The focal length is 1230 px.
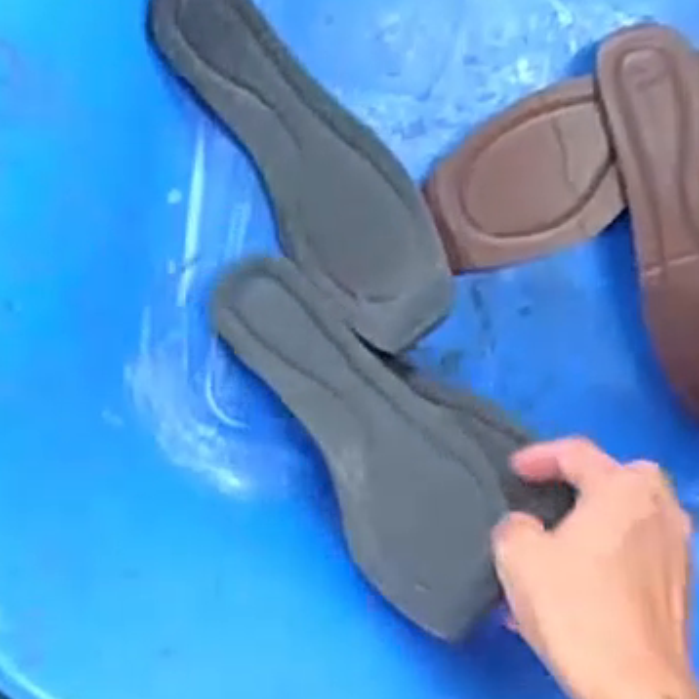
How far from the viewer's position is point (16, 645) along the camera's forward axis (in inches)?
19.19

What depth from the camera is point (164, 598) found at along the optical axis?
531 millimetres

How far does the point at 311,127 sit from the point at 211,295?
0.325 feet

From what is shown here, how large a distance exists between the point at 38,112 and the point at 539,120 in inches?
9.59

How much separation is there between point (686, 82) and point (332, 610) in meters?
0.30

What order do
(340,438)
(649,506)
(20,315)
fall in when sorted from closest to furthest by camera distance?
(649,506)
(20,315)
(340,438)

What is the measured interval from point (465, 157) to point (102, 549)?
26.2 cm

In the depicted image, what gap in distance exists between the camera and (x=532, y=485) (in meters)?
0.54

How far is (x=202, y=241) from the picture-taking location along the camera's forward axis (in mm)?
626

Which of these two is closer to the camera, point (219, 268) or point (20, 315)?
point (20, 315)

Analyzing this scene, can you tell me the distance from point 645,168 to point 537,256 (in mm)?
67

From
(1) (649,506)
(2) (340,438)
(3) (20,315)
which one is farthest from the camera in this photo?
(2) (340,438)

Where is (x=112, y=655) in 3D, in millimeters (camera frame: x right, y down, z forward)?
(-98, 126, 505)

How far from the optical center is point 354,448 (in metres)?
0.58

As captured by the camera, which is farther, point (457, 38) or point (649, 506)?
point (457, 38)

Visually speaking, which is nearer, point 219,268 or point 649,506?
point 649,506

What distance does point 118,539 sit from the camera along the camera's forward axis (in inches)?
21.15

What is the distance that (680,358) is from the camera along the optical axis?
24.44 inches

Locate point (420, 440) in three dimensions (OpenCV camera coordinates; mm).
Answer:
(33, 43, 581)

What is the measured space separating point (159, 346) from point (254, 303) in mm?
54

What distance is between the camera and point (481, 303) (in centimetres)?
64.5

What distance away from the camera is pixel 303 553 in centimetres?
56.8

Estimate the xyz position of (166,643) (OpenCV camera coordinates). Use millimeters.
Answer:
(-77, 124, 518)
